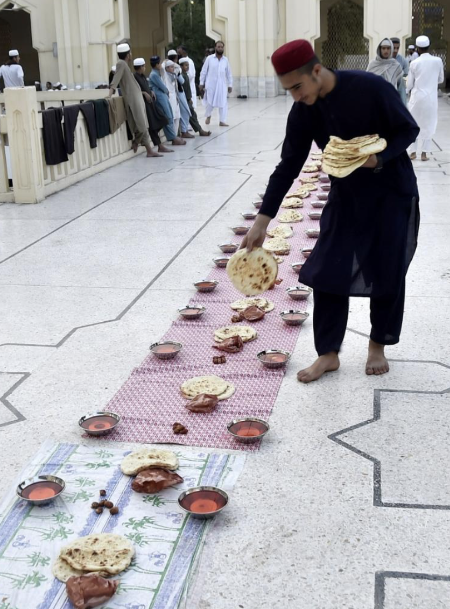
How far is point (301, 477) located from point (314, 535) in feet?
1.19

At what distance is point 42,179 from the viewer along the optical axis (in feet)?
27.6

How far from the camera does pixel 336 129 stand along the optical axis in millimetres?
3193

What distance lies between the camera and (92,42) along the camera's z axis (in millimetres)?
23469

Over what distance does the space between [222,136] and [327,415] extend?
11.3 meters

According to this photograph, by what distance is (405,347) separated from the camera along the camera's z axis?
397 centimetres

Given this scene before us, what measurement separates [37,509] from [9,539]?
0.19m

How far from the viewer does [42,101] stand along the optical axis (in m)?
15.3

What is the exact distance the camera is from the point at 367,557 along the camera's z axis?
7.63 ft

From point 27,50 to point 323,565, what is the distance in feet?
105

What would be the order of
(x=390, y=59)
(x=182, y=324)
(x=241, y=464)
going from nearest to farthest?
(x=241, y=464) → (x=182, y=324) → (x=390, y=59)

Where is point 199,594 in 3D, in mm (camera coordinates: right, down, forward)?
(-74, 842, 2186)

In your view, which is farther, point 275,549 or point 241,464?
point 241,464

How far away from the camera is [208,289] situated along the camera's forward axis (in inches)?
197

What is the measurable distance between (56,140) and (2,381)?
5.40 m

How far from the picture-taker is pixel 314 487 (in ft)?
8.91

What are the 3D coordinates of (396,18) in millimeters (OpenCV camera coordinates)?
(5005, -8368, 21969)

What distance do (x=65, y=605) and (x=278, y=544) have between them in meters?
0.68

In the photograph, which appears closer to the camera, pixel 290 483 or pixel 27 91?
pixel 290 483

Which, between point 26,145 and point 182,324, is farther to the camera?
point 26,145

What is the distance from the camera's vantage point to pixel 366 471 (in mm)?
2805

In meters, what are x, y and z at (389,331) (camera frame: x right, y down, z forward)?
(0.77, 0.12, 3.51)

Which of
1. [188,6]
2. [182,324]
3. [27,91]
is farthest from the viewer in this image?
[188,6]
